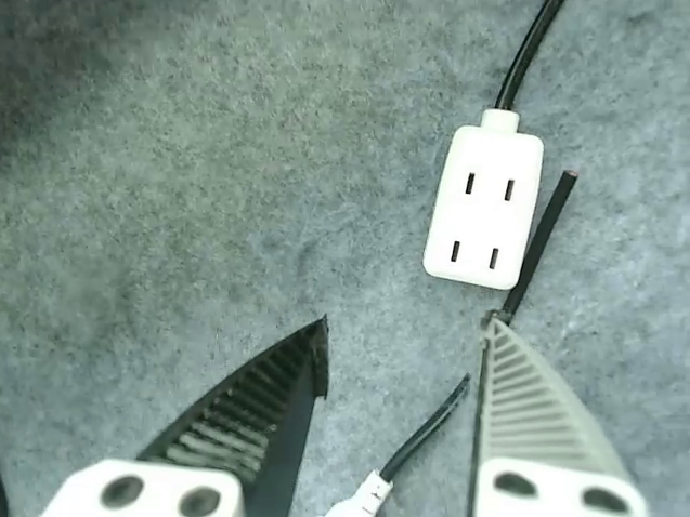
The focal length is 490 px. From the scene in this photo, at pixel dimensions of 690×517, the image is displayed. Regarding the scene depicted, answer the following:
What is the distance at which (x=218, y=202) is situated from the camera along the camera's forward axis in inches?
7.48

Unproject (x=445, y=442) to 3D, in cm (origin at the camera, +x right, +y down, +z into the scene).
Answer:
(3.8, 7.0, 18.6)

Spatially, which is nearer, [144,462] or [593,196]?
[144,462]

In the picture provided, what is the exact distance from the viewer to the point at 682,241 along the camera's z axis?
6.27 inches

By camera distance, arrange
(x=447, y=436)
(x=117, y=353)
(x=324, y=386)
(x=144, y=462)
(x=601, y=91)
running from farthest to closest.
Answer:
1. (x=117, y=353)
2. (x=447, y=436)
3. (x=601, y=91)
4. (x=324, y=386)
5. (x=144, y=462)

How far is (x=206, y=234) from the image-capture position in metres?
0.19

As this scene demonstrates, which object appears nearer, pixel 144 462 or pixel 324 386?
pixel 144 462

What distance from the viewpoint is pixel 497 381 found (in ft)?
0.34

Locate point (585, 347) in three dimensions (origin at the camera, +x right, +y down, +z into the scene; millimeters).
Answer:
(84, 31, 170)

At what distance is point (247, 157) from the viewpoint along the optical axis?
18.5cm

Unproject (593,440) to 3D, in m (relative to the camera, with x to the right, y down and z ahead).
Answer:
(0.042, 0.031, 0.083)

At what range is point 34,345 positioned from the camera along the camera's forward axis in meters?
0.22

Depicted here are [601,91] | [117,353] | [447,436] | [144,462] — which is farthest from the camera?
[117,353]

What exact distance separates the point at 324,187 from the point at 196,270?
0.06 metres

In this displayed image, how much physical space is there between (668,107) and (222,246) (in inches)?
6.34

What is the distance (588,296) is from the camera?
0.549ft

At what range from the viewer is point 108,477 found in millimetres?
76

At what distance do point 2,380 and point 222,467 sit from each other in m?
0.20

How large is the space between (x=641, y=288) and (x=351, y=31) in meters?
0.13

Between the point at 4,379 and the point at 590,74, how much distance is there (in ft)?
0.88

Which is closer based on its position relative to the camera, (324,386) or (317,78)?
(324,386)

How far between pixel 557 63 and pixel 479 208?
0.183 feet

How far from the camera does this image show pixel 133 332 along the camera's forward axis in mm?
206
